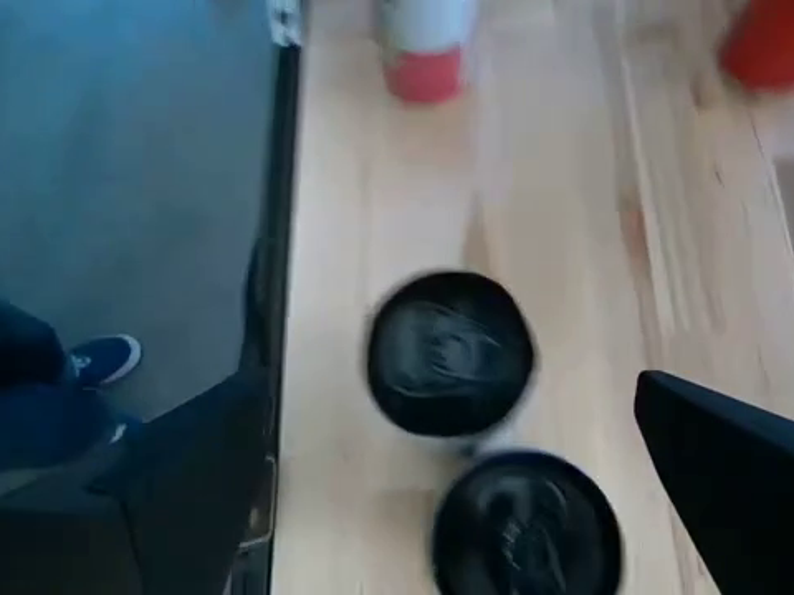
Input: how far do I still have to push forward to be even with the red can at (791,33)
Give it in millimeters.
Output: 249 millimeters
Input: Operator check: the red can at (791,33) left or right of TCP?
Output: right
